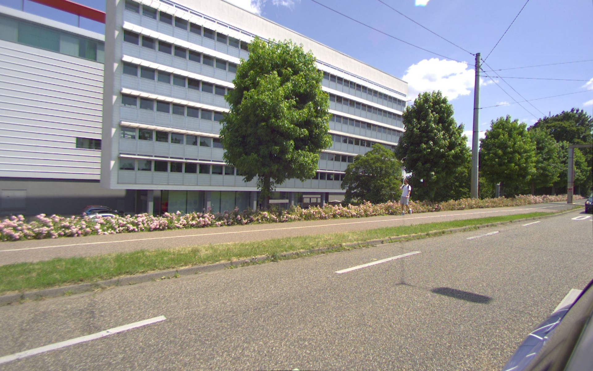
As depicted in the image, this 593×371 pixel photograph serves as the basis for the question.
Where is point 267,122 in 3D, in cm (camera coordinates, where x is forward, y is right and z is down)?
(1125, -91, -210)

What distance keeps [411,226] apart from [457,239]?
5.87 feet

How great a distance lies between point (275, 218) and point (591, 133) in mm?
67337

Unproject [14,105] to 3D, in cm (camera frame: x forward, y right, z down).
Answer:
(4053, -3680, -966)

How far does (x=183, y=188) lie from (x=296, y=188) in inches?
718

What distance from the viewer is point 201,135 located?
39.2m

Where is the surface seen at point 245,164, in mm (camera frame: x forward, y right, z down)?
(11615, -1774, -641)

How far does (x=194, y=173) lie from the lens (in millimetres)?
38762

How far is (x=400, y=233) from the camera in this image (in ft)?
30.7

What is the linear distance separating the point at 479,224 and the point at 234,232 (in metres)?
9.56

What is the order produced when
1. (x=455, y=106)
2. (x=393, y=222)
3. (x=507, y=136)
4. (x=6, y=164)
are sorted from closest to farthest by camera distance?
(x=393, y=222)
(x=455, y=106)
(x=507, y=136)
(x=6, y=164)

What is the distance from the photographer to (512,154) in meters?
25.8

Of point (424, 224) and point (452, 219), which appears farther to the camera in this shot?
point (452, 219)

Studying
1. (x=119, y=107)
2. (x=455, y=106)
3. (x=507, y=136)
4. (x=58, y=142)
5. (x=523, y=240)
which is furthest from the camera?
(x=58, y=142)

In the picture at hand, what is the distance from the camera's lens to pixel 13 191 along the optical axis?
40.7 metres

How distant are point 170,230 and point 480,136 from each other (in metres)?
23.6

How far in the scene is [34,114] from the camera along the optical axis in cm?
4181

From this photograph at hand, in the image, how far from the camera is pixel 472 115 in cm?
2375

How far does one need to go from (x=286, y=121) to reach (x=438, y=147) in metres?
11.6

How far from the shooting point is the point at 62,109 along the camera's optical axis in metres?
43.7

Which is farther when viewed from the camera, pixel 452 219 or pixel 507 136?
pixel 507 136

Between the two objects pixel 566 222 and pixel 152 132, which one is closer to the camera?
pixel 566 222

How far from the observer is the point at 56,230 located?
27.6 feet
